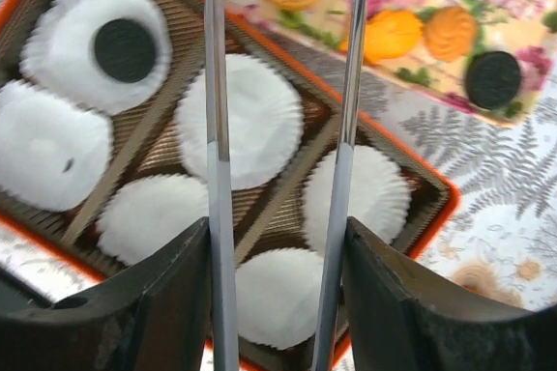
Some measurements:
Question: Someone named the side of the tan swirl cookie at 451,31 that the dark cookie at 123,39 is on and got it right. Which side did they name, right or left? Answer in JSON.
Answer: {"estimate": "left"}

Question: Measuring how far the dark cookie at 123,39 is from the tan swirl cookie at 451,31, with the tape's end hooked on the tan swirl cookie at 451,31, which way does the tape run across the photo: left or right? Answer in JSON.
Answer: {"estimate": "left"}

